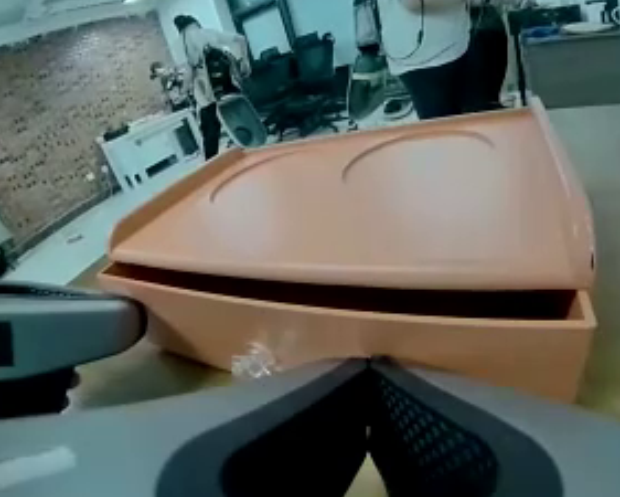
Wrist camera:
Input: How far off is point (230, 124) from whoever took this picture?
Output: 7.5 feet
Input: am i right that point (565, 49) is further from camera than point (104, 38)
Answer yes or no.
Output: no
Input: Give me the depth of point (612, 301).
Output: 0.4 feet
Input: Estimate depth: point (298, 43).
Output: 10.8 feet
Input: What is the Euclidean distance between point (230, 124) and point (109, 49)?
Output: 12.6 feet
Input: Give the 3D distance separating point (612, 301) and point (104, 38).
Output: 20.0 feet
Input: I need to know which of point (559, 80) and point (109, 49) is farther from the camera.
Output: point (109, 49)
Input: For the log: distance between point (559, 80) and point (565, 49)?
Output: 0.4 feet
